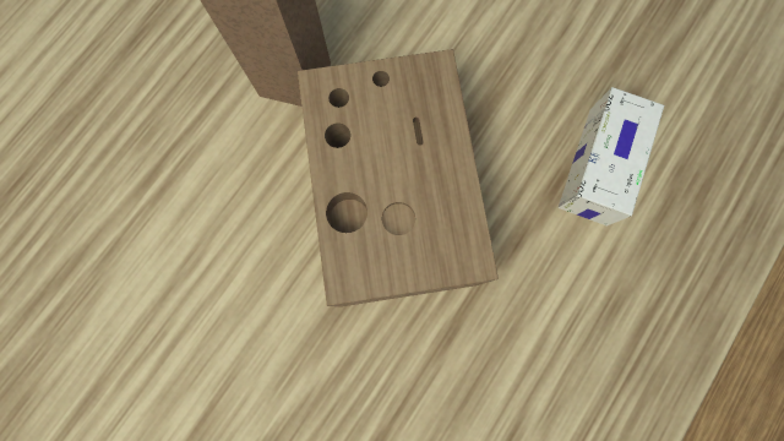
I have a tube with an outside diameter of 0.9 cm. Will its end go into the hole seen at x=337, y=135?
yes
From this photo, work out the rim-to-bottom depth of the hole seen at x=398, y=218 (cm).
0.4 cm
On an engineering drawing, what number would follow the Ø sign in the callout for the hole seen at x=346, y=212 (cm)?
2.6 cm
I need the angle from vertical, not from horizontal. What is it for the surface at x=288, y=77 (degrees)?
0°
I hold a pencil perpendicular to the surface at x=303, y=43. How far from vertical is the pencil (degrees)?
90°
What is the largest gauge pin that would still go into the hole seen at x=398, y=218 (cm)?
2.1 cm
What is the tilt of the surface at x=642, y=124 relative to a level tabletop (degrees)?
0°
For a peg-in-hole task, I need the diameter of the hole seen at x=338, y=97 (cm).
1.4 cm
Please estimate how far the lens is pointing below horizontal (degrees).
79°
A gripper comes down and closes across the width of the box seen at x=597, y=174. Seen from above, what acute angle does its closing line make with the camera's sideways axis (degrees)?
21°
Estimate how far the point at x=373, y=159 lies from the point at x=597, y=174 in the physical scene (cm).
16.4 cm
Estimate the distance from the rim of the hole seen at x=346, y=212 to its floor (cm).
1.9 cm
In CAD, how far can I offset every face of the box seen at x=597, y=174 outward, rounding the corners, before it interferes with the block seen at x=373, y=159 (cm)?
7.5 cm
